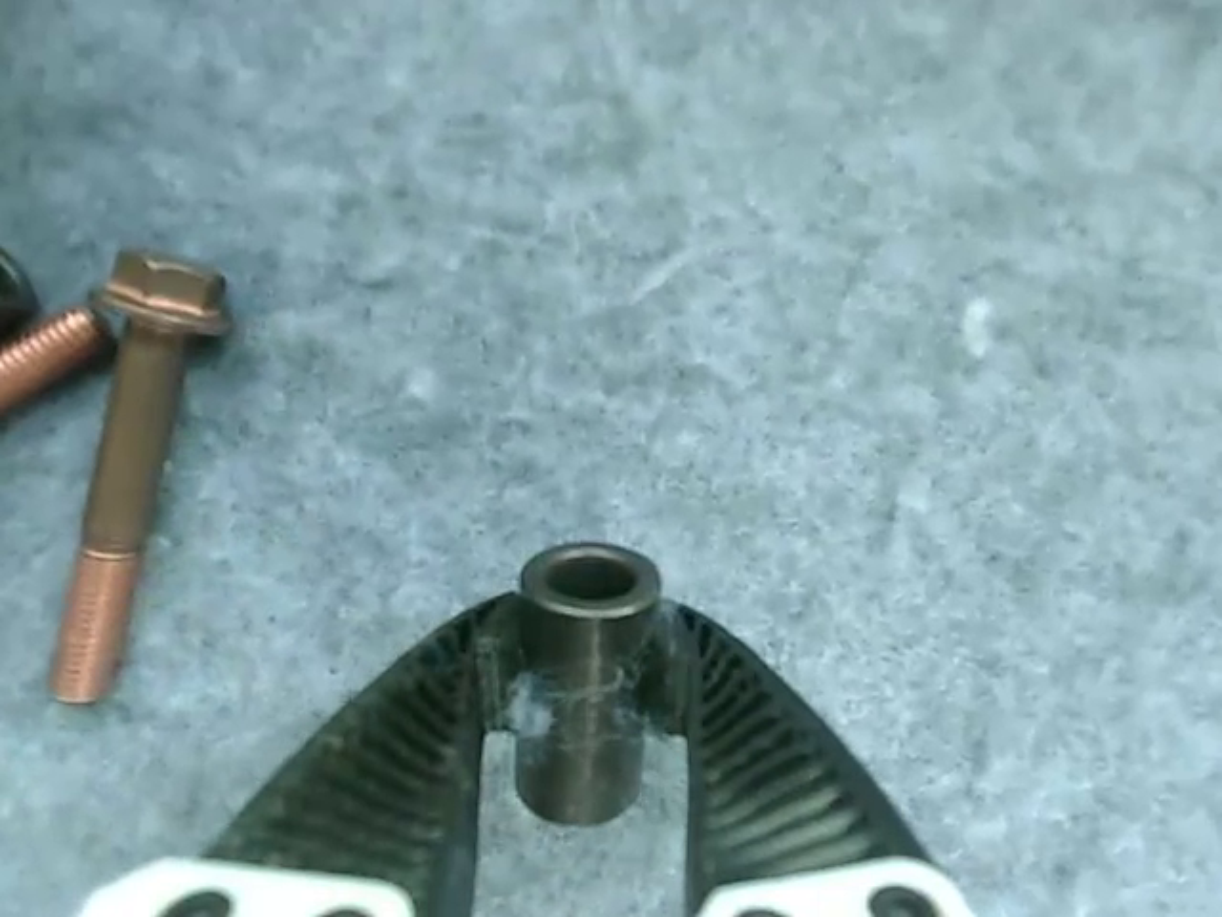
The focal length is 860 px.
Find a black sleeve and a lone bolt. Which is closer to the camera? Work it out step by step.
Black sleeve: at (587, 755), depth ≈ 11.3 cm
Lone bolt: at (130, 478), depth ≈ 13.7 cm
Compare the depths: 11.3 < 13.7
Closer: black sleeve
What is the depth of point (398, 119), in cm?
14.1
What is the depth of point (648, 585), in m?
0.112
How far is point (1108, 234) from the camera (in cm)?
14.4
